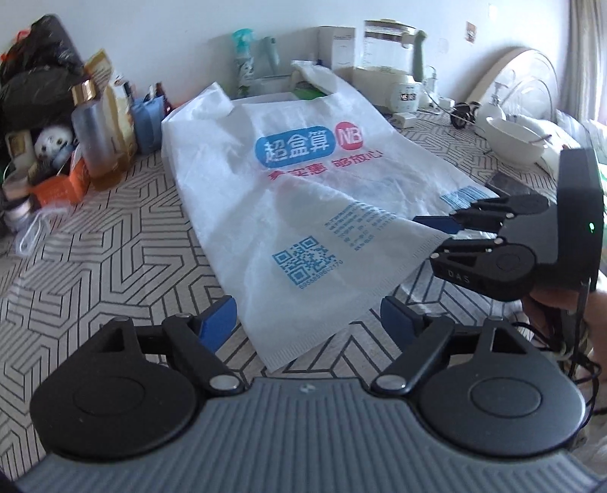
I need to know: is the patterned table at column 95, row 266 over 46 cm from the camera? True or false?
False

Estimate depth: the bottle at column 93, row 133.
Approximately 33.2 cm

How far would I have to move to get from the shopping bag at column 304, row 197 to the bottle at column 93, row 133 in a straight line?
Approximately 35.5 cm

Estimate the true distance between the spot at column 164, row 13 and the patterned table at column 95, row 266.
Approximately 54.1 cm

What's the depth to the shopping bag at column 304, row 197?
Approximately 30.6 cm

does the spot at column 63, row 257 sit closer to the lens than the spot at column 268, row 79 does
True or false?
True

